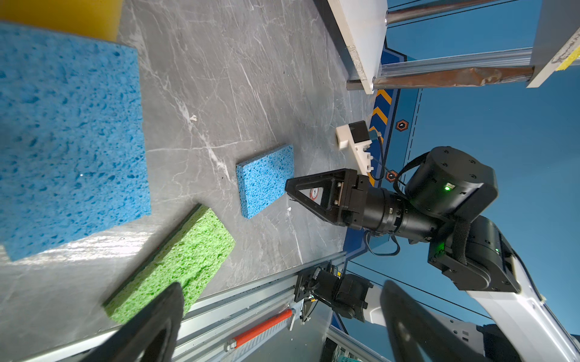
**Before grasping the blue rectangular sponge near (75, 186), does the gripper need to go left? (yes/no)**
yes

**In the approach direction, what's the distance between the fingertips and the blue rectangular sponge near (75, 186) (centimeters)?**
about 5.2 cm

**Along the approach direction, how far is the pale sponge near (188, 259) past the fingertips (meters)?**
about 0.095 m

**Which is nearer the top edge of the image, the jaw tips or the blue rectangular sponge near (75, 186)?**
the blue rectangular sponge near (75, 186)

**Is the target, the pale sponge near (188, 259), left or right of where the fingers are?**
left

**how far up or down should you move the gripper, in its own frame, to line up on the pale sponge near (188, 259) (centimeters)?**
down by 8.1 cm

